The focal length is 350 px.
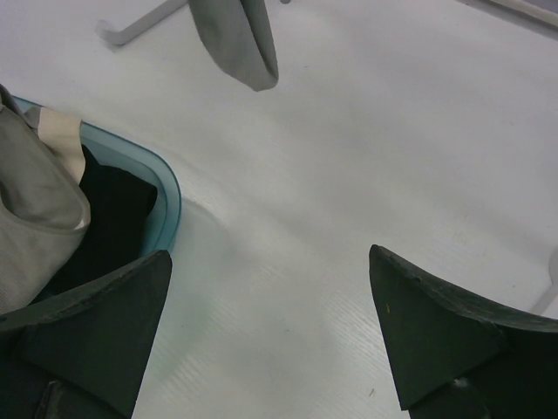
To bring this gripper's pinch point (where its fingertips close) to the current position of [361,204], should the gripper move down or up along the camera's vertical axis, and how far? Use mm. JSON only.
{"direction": "up", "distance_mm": 27}

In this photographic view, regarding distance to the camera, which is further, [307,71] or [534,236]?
[307,71]

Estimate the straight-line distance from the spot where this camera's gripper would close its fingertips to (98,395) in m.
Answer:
0.079

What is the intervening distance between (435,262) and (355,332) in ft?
0.342

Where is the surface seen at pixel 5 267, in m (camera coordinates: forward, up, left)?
(0.280, -0.046, 0.226)

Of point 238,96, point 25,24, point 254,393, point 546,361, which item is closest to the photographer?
point 546,361

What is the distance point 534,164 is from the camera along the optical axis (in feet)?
1.183

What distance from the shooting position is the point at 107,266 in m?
0.325

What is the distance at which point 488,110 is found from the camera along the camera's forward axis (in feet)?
1.268

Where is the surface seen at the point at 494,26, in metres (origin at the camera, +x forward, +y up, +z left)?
(0.425, 0.231, -0.267)

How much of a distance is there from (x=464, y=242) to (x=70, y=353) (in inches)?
13.73

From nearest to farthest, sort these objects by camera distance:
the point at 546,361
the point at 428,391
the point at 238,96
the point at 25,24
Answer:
the point at 546,361 < the point at 428,391 < the point at 238,96 < the point at 25,24

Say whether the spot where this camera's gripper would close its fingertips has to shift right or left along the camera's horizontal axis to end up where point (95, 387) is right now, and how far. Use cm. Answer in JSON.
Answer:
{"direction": "left", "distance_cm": 4.3}

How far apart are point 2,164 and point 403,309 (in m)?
0.362

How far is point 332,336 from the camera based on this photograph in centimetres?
32.1

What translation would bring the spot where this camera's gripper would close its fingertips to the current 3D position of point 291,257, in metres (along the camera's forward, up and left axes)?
(0.200, -0.027, -0.016)

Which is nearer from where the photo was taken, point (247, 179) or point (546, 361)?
point (546, 361)

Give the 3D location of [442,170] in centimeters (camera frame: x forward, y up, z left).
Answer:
(36.7, 4.4, -17.3)

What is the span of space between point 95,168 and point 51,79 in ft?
0.724

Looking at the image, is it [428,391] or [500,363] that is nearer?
[500,363]

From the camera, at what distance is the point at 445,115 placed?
1.275 feet

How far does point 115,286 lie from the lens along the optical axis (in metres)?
0.100

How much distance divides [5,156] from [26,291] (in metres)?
0.127

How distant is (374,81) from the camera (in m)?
0.412

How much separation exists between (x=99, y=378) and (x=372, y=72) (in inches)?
16.60

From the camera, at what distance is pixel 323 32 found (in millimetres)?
444

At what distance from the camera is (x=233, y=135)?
0.403m
